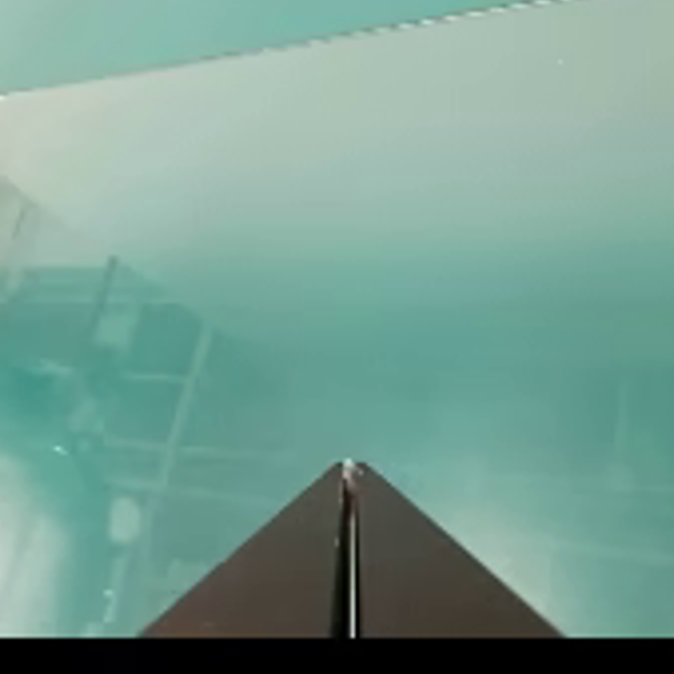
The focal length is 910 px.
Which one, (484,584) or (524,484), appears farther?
(524,484)

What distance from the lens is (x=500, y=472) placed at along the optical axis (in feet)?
1.46

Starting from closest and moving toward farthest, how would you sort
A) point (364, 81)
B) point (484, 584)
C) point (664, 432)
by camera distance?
point (484, 584) → point (664, 432) → point (364, 81)

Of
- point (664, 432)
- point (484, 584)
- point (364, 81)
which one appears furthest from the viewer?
point (364, 81)

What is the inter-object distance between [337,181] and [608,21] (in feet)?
0.57

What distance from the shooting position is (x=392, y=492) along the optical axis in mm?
152

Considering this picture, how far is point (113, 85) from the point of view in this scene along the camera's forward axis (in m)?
0.70

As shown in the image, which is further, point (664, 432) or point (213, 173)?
point (213, 173)

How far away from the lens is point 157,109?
66.1 centimetres

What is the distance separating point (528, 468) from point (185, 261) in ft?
0.88

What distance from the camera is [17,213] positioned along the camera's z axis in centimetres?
68.9

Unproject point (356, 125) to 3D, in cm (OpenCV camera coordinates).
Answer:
(1.2, -13.1, 56.9)

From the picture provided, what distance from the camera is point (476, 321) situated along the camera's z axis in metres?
0.48

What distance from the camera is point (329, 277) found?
0.53m

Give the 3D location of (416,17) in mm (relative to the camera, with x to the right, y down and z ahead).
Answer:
(50, -201, 581)

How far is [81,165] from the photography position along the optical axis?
0.68 metres

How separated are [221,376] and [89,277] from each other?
0.15m

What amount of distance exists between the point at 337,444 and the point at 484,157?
181 mm

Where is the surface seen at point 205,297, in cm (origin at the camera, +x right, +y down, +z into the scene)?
(-8.2, -2.5, 56.9)

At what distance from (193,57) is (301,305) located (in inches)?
9.54

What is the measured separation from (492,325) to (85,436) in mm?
265

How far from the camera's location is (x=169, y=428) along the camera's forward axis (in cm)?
54.0

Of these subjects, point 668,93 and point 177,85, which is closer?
point 668,93
